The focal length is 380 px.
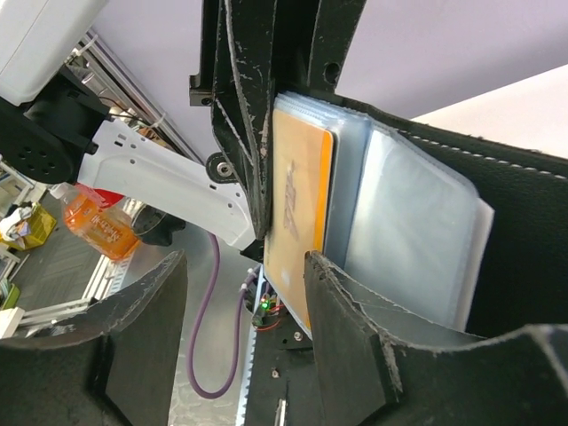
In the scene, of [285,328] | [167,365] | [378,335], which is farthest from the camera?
[285,328]

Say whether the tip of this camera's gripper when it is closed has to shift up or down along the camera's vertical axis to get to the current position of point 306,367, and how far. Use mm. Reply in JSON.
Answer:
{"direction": "down", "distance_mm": 167}

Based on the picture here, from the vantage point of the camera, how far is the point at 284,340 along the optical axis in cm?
49.0

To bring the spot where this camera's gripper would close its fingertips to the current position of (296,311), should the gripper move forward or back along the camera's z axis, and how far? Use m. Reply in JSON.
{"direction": "forward", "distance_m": 0.027}

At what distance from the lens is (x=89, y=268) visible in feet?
8.129

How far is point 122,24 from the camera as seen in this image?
600 millimetres

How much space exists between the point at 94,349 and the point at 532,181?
8.8cm

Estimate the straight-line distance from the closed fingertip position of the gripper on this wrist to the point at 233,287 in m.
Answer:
0.466

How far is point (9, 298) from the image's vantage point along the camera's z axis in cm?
273.2

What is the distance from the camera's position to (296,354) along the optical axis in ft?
1.554

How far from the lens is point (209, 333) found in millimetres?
565

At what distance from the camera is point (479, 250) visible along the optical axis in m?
0.091

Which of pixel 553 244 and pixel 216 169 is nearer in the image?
pixel 553 244

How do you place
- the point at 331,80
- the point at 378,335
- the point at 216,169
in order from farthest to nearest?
the point at 216,169 → the point at 331,80 → the point at 378,335

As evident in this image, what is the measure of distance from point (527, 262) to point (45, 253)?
3572 millimetres

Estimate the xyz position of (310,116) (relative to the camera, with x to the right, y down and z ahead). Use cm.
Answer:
(0.9, -3.6, 14.5)

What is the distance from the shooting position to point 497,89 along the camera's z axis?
0.591 meters

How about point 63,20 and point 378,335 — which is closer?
point 378,335

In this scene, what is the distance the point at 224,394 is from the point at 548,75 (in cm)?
61.3

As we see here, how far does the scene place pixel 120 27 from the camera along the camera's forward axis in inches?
23.78

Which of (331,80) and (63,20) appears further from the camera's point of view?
(63,20)

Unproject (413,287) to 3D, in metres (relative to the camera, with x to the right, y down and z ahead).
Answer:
(0.035, 0.021, 0.110)

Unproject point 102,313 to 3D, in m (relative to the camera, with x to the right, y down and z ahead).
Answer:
(-0.041, 0.023, 0.083)

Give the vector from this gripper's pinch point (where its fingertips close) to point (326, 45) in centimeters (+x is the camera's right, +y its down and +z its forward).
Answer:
(3.4, -9.1, 2.3)

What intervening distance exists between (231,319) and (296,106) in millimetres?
459

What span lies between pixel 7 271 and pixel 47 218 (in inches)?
21.39
